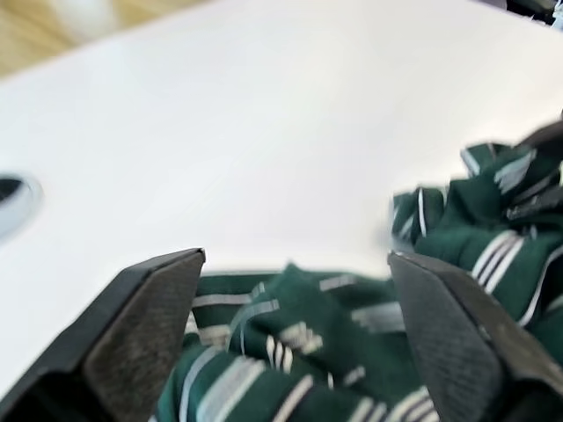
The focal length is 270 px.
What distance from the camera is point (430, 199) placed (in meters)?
0.149

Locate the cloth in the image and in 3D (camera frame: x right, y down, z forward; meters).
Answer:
[290,344], at (0.001, 0.050, 0.117)

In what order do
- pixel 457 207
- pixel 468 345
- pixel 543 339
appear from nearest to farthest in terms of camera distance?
pixel 468 345, pixel 543 339, pixel 457 207

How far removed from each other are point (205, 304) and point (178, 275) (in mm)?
54

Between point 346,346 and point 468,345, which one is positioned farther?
point 346,346

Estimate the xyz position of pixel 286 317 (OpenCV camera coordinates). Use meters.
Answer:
(-0.001, 0.040, 0.121)

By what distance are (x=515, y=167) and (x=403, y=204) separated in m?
0.056

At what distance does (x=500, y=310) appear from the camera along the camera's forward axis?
5.9 cm

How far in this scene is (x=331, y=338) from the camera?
11.9 centimetres

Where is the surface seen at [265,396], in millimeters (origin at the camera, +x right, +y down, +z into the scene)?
(-8, 61, 97)

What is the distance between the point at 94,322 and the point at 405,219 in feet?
0.475

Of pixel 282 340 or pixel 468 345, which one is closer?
pixel 468 345

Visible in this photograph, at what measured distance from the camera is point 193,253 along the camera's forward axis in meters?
0.092

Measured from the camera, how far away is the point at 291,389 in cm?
10.0

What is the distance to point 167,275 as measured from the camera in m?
0.073

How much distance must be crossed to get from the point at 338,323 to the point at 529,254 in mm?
89

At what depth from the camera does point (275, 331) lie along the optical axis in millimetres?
118

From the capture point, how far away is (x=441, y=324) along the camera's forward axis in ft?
0.215
